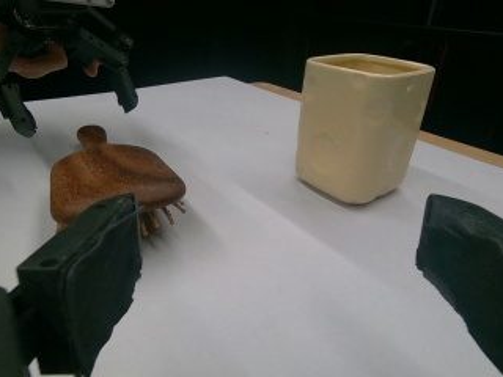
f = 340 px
(1) Tell me how wide the cup located at column 367, row 90 is. Use centimeters.
Solution: 9.6cm.
(2) What's the distance from my viewpoint to the cup located at column 367, row 90 in centimeters?
Solution: 23.7cm.
